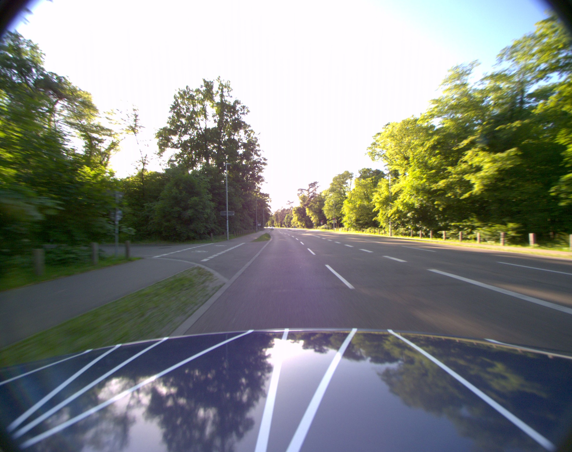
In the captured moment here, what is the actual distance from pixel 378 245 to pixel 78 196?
609 inches

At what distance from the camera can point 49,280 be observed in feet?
19.4

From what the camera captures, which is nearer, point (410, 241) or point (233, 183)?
point (410, 241)

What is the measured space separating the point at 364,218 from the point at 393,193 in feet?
47.9

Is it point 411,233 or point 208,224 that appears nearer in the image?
point 208,224

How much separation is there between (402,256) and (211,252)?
1054 centimetres

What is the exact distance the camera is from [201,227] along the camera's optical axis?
18081mm

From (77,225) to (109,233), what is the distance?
155 centimetres

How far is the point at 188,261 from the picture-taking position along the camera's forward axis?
947 centimetres

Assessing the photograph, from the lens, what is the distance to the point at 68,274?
6.56m

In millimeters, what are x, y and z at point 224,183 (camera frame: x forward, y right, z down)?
(26917, -8337, -5995)

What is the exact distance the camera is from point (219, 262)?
367 inches

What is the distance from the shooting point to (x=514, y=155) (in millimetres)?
13793

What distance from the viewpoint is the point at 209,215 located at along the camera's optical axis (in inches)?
804

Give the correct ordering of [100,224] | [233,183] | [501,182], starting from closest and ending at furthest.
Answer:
[100,224]
[501,182]
[233,183]

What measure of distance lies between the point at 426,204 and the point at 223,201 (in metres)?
23.6

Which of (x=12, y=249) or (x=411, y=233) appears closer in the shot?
(x=12, y=249)

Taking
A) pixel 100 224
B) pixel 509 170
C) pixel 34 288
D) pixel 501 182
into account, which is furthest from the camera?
pixel 509 170

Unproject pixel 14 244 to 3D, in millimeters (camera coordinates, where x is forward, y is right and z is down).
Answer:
(7223, -9809, 574)

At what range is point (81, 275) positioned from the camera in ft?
22.0

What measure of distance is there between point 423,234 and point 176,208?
26368 millimetres

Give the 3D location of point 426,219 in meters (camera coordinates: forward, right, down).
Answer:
(22.41, 15.61, -1.00)

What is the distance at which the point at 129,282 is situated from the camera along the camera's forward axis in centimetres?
599
